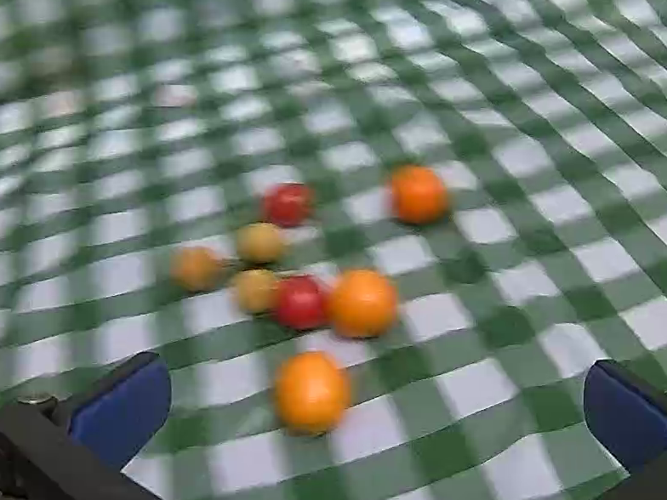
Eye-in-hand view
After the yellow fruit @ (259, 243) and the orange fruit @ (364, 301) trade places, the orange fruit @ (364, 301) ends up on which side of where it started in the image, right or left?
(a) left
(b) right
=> a
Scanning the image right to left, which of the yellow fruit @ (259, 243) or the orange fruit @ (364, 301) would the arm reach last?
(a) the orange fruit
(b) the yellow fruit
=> b
